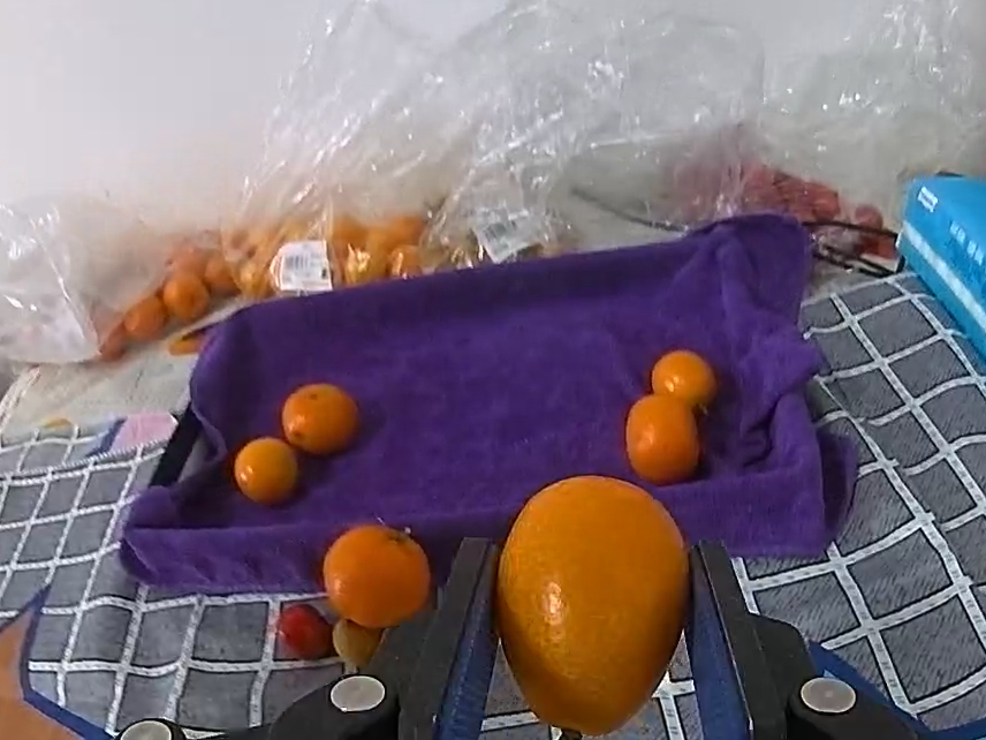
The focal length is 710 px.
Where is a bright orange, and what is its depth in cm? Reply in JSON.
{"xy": [659, 430], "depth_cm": 31.2}
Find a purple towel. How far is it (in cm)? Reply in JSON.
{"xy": [493, 383], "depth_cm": 40.1}
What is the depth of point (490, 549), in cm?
11.4
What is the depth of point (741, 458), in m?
0.327
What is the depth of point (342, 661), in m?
0.272
